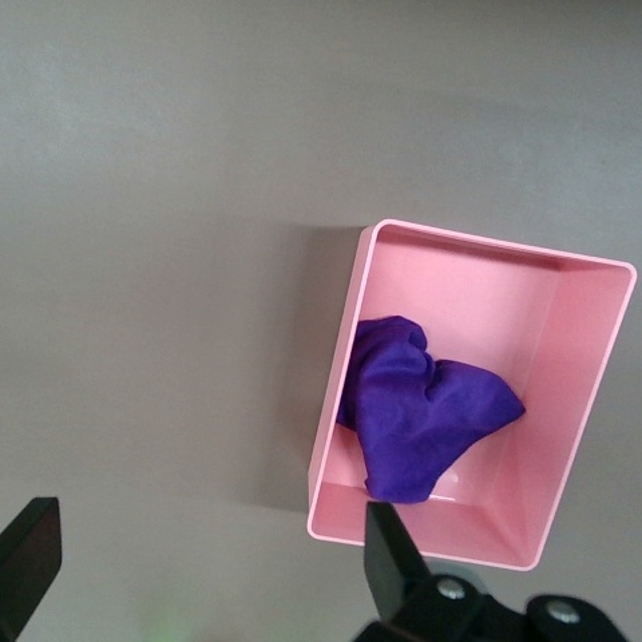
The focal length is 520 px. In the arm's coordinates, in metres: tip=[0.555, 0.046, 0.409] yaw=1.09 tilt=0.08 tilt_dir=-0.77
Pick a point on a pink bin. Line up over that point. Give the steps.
Pink bin: pixel (336, 388)
Spot straight below the gripper: (247, 303)
Offset right in the image ≈ 0.086 m
Offset up in the image ≈ -0.070 m
Image right, in the arm's axes = (cos(yaw), sin(yaw)) = (cos(1.09), sin(1.09)) = (0.462, 0.887)
Image up, in the arm's axes = (-sin(yaw), cos(yaw)) = (-0.887, 0.462)
Move = offset right · image right + offset up · image up = 0.086 · (0.462, 0.887) + (-0.070) · (-0.887, 0.462) = (0.102, 0.044) m
Target = tip + move = (0.555, 0.046) + (0.102, 0.044) = (0.657, 0.090) m
Distance to move = √(0.102² + 0.044²) = 0.111 m
Lined up before moving (within 0.02 m)? 0.111 ≥ 0.02, so no
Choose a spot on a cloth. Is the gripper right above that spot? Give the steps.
Cloth: pixel (423, 416)
Spot straight below the gripper: (247, 303)
Offset right in the image ≈ 0.186 m
Offset up in the image ≈ -0.117 m
Image right, in the arm's axes = (cos(yaw), sin(yaw)) = (cos(1.09), sin(1.09)) = (0.462, 0.887)
Image up, in the arm's axes = (-sin(yaw), cos(yaw)) = (-0.887, 0.462)
Move = offset right · image right + offset up · image up = 0.186 · (0.462, 0.887) + (-0.117) · (-0.887, 0.462) = (0.190, 0.111) m
Target = tip + move = (0.555, 0.046) + (0.190, 0.111) = (0.745, 0.157) m
Distance to move = √(0.190² + 0.111²) = 0.220 m
Lined up (within 0.02 m)? 0.220 ≥ 0.02, so no
